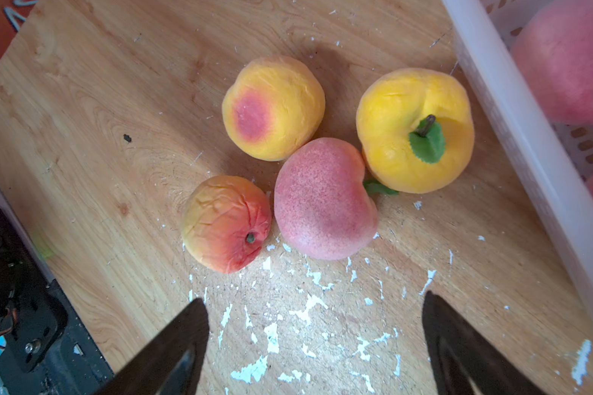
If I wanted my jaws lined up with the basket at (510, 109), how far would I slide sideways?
Measured left/right from the fingertips, the basket at (510, 109) sits 83 millimetres to the right.
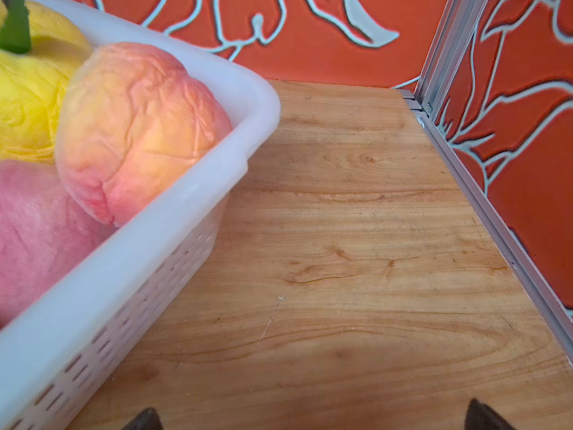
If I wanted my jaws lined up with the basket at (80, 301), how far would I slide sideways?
Measured left/right from the fingertips, the basket at (80, 301) sits 59 millimetres to the left.
